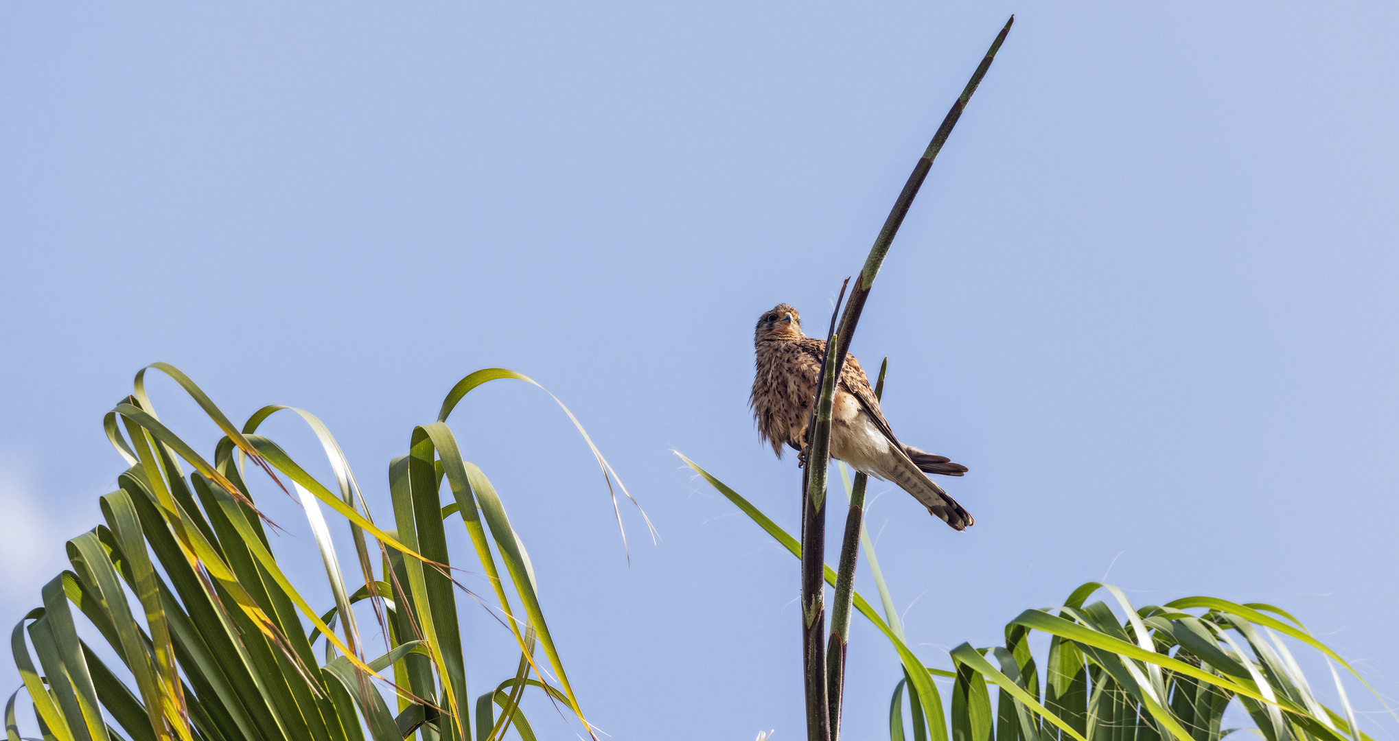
Query: Pick the farther one: the point at column 230, row 600 or the bird near column 847, row 416.
Result: the bird near column 847, row 416
Query: I'd like the distance from the camera to the point at column 787, row 398.
Result: 138.3 centimeters
Query: Give an estimate of the distance between the bird near column 847, row 416 and the point at column 787, row 398.
Result: 9.7 centimeters
Query: For this image, is the point at column 211, row 617 less than 90 centimeters away from the camera? Answer yes or no.
Result: yes
